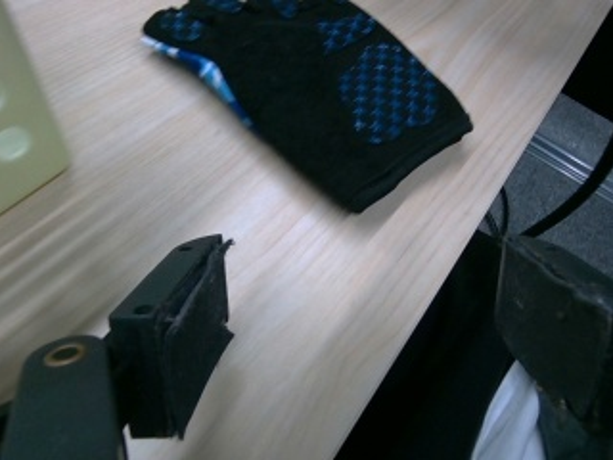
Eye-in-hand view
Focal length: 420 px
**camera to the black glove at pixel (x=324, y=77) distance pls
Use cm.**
The camera is 15.7 centimetres from the black glove at pixel (x=324, y=77).

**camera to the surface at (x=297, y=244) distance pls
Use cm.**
The camera is 13.2 centimetres from the surface at (x=297, y=244).

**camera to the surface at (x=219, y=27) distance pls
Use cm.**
The camera is 16.2 centimetres from the surface at (x=219, y=27).

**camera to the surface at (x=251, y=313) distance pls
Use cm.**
The camera is 11.9 centimetres from the surface at (x=251, y=313).

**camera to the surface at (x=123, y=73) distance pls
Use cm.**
The camera is 15.9 centimetres from the surface at (x=123, y=73).

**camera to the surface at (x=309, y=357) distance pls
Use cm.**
The camera is 11.4 centimetres from the surface at (x=309, y=357).

